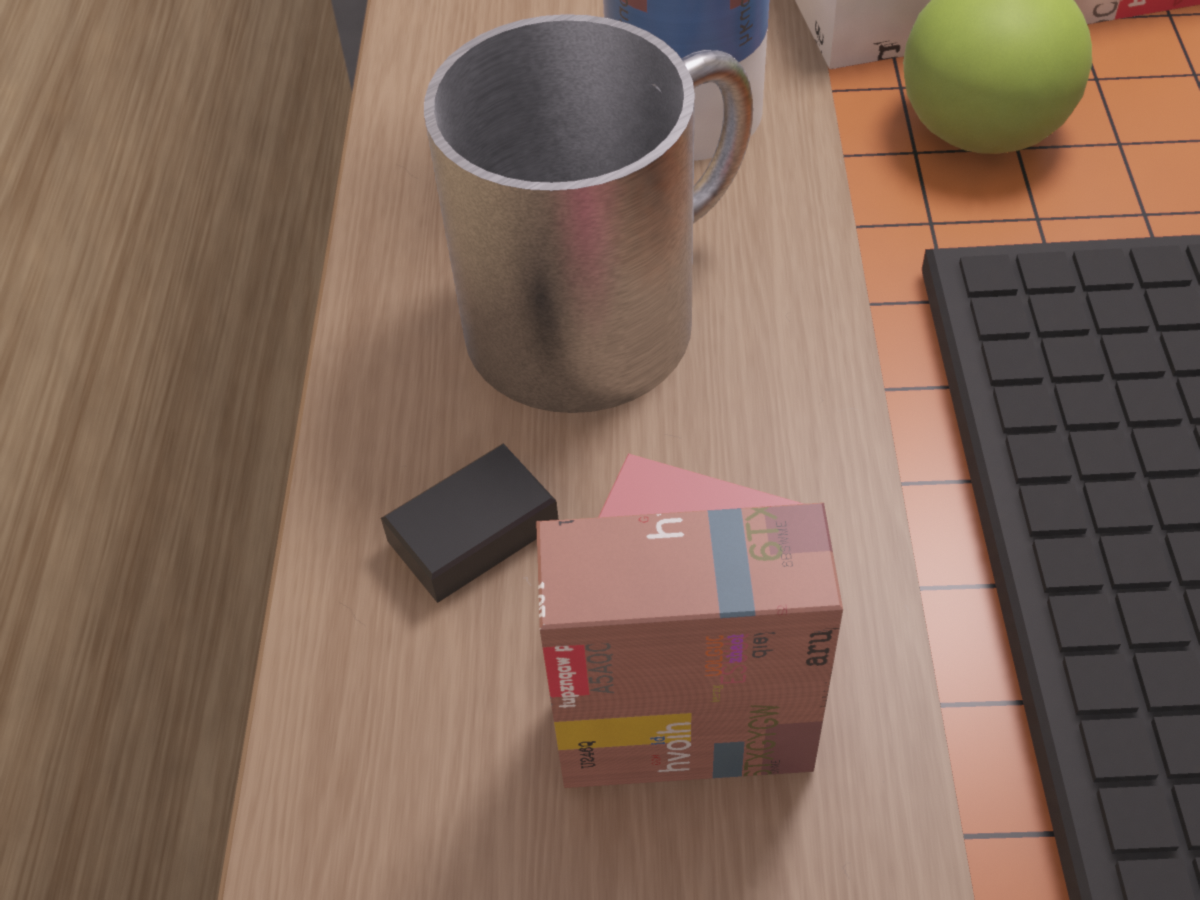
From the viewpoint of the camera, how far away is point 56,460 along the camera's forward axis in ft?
2.729

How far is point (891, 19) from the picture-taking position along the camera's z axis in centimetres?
55.0

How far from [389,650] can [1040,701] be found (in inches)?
7.21

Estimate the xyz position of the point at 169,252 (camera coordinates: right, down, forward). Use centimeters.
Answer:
(-31.6, -14.5, 103.8)

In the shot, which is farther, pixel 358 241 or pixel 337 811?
pixel 358 241

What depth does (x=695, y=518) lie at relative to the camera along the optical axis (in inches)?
13.05

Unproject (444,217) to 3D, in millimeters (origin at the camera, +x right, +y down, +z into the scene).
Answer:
(-47, -71, 429)

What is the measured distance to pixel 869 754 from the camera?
38.7cm

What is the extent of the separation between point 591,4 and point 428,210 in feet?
0.448

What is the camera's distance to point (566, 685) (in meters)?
0.338

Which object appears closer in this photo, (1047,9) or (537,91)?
(537,91)

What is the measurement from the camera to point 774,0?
594 mm

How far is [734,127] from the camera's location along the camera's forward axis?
469 mm

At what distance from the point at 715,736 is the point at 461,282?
16.6 centimetres

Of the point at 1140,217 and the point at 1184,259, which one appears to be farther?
the point at 1140,217

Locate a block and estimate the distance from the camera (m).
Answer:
(469,521), 0.421 m

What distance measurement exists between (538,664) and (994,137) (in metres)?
0.252

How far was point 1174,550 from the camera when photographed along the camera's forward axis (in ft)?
1.319
